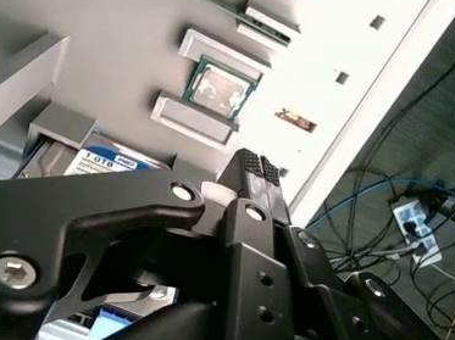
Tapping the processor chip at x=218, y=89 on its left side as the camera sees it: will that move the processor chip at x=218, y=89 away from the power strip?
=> No.
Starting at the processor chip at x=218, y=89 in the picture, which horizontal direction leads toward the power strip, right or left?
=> Right.
